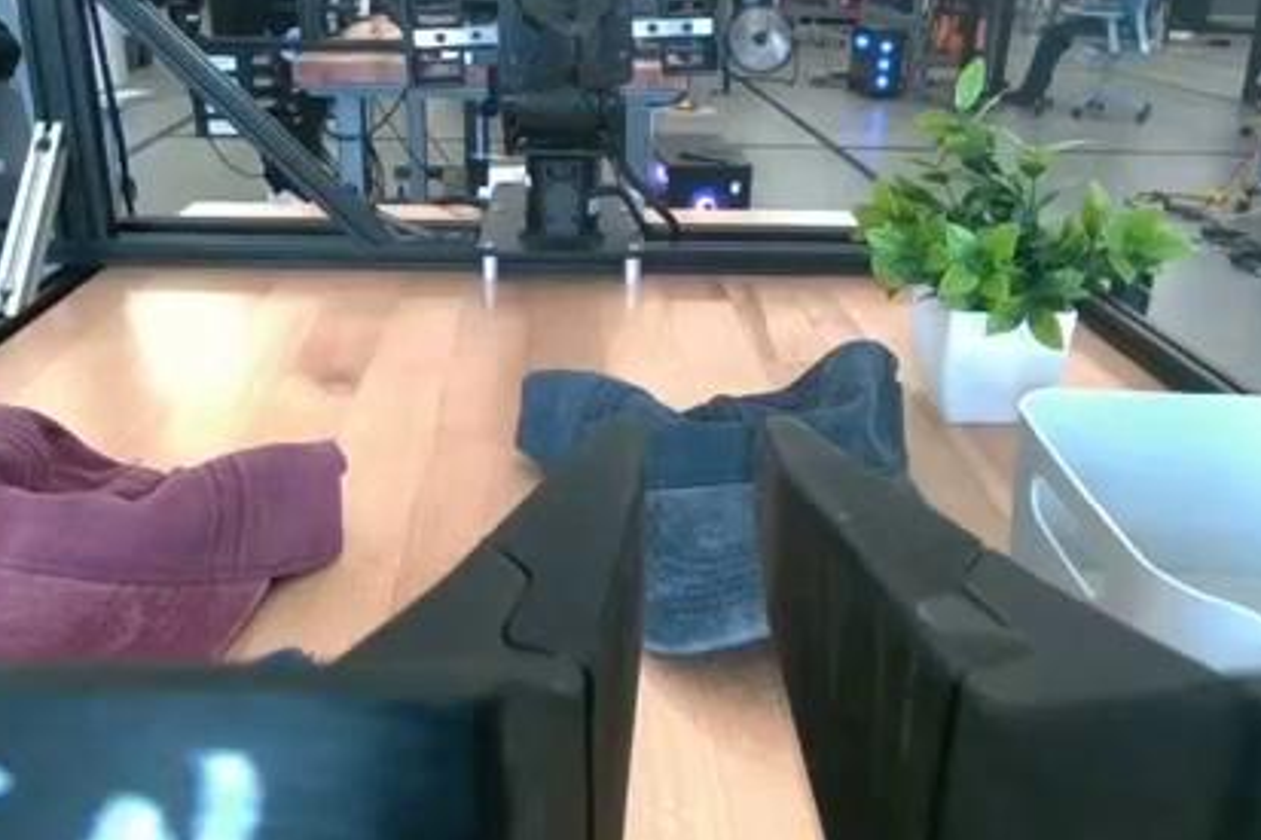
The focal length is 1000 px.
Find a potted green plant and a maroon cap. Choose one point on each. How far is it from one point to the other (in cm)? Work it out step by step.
Potted green plant: pixel (999, 261), depth ~ 46.5 cm
Maroon cap: pixel (56, 554), depth ~ 34.7 cm
Gap across the image ~ 39.5 cm
Depth gap = 46.5 - 34.7 = 11.8 cm
Distance = sqrt(gap across the image**2 + depth gap**2) = sqrt(39.5**2 + 11.8**2) = 41.2 cm
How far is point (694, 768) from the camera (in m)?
0.31
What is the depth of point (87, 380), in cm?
56.7
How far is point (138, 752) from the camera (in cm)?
3.7
